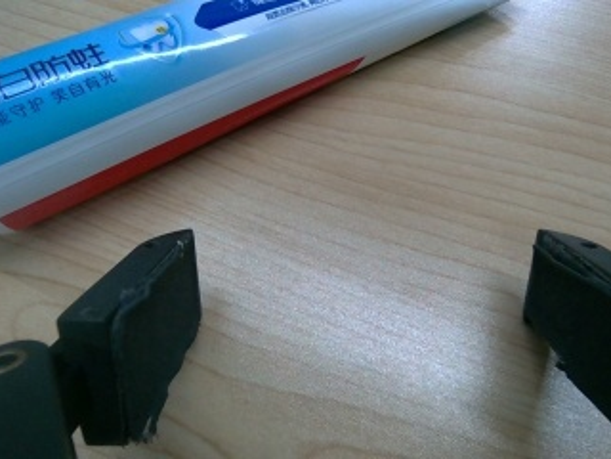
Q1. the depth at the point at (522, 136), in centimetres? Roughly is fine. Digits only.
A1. 13

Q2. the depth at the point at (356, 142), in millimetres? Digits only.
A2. 129

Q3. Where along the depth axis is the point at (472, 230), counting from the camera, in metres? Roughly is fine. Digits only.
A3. 0.11

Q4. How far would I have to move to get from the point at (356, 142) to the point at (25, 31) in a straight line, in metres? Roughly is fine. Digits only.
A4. 0.14

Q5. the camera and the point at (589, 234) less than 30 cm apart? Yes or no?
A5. yes

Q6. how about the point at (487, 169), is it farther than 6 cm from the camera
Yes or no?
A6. yes

